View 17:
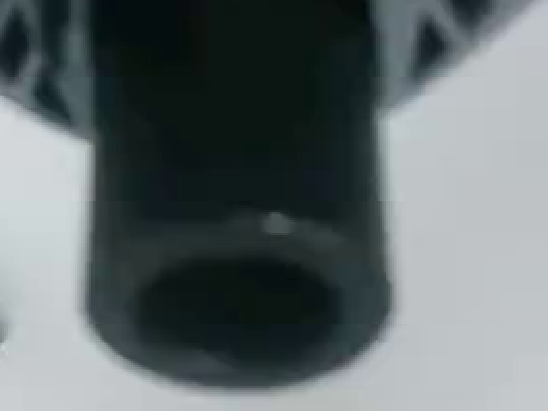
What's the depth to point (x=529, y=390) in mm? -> Estimated at 322 millimeters.
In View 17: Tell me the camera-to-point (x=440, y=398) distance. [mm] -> It's 317 millimeters away.
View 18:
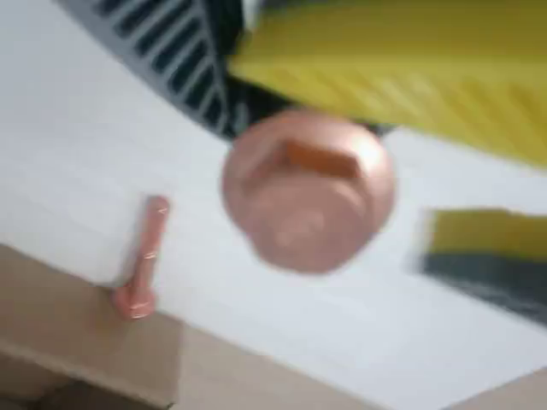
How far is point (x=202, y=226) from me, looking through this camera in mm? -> Around 296 millimeters.
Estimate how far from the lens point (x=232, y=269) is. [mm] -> I'd estimate 297 millimeters.
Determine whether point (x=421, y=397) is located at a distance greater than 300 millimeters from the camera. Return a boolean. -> false
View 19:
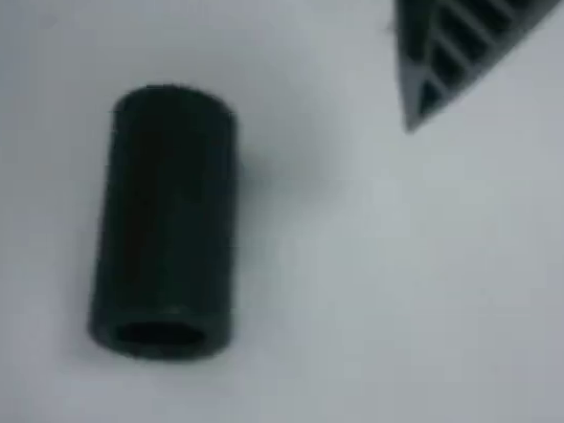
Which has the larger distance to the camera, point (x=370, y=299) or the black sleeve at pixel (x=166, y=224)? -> Farther: point (x=370, y=299)
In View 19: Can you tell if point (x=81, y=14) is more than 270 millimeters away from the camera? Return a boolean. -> false
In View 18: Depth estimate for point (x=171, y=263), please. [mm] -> Around 302 millimeters.
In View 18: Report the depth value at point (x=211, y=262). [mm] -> Estimated at 298 millimeters.
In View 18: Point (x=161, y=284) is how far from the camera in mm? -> About 304 millimeters from the camera.
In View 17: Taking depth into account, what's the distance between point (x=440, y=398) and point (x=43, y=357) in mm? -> It comes to 140 millimeters.
